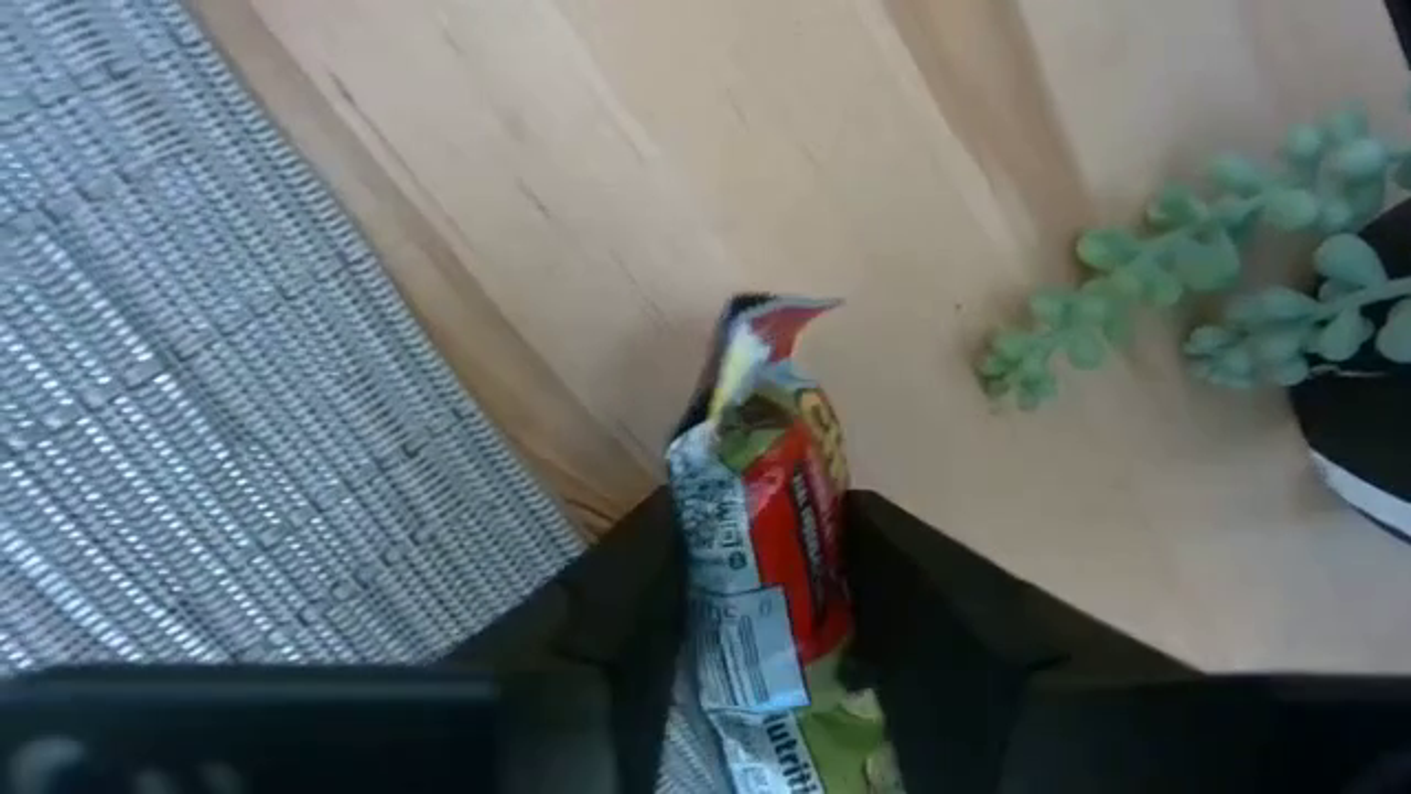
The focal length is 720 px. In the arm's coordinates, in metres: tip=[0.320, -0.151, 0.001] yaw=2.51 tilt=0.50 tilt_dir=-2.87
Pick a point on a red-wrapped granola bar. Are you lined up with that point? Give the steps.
Red-wrapped granola bar: pixel (761, 554)
Going straight down, the gripper lands at: (776, 528)
Error right in the picture ≈ -0.011 m
Error up in the picture ≈ 0.001 m
Picture right, in the arm's axes = (cos(yaw), sin(yaw)) = (cos(2.51), sin(2.51)) = (-0.807, 0.590)
Picture up, in the arm's axes = (-sin(yaw), cos(yaw)) = (-0.590, -0.807)
Move = error right * picture right + error up * picture up = -0.011 * (-0.807, 0.590) + 0.001 * (-0.590, -0.807) = (0.008, -0.007) m
Target = tip + move = (0.320, -0.151) + (0.008, -0.007) = (0.328, -0.158) m
Distance to move = sqrt(0.008^2 + (-0.007)^2) = 0.011 m
Lined up (within 0.02 m)? 0.011 < 0.02, so yes
